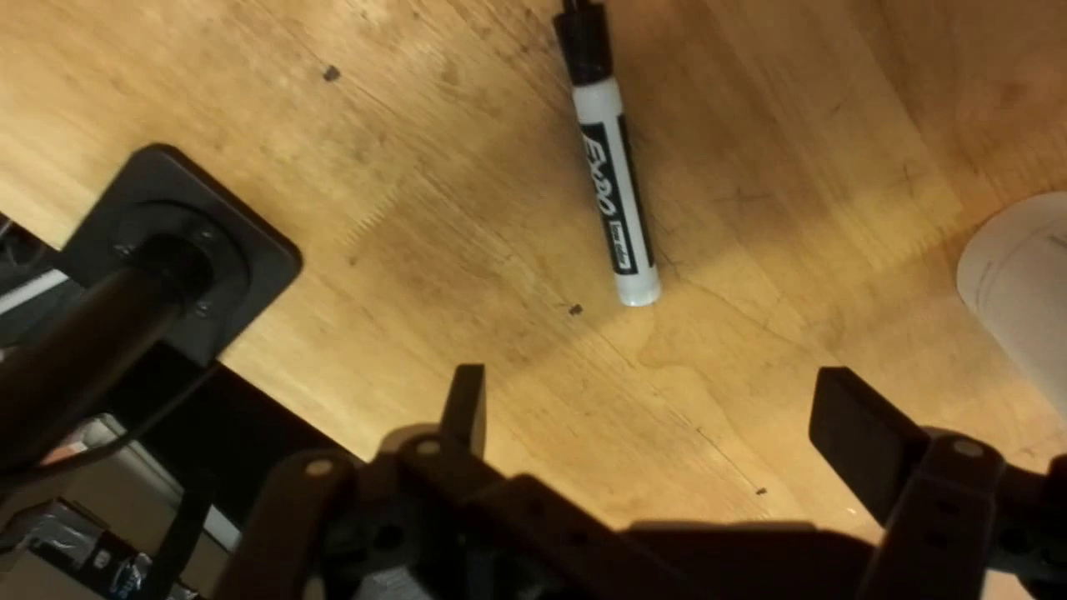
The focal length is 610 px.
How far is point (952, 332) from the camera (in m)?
0.284
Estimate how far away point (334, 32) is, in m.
0.220
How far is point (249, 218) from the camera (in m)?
0.253
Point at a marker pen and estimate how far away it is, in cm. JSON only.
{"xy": [613, 184], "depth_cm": 23.0}
